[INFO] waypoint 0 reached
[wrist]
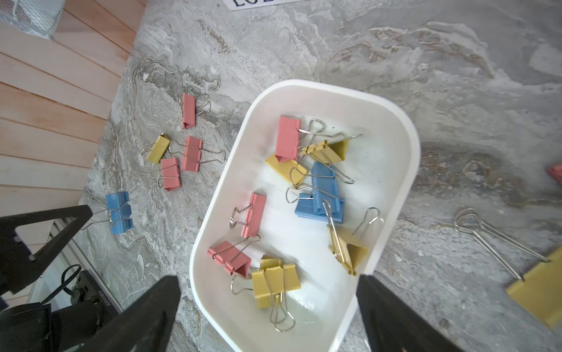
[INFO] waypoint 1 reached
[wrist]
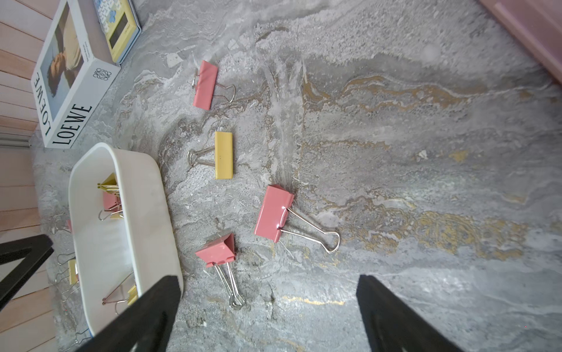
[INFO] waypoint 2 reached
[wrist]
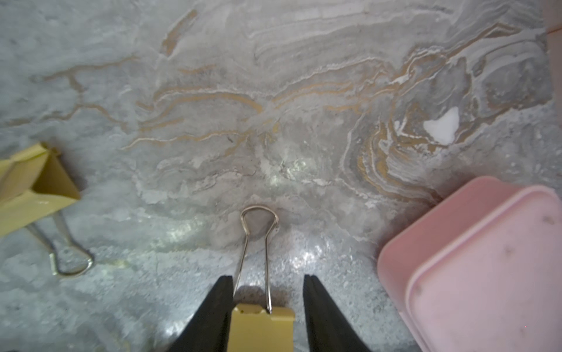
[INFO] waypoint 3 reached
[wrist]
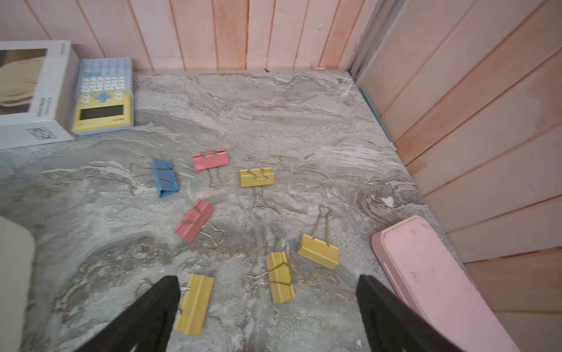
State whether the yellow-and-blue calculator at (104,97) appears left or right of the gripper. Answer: Left
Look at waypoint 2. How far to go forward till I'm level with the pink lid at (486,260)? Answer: Approx. 6 millimetres
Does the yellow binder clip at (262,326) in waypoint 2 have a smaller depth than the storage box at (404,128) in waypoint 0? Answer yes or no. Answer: Yes
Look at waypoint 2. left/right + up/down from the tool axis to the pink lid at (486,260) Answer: Right: 105 millimetres, then up: 11 millimetres
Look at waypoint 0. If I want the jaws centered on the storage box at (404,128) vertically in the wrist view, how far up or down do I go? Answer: Up: 49 millimetres
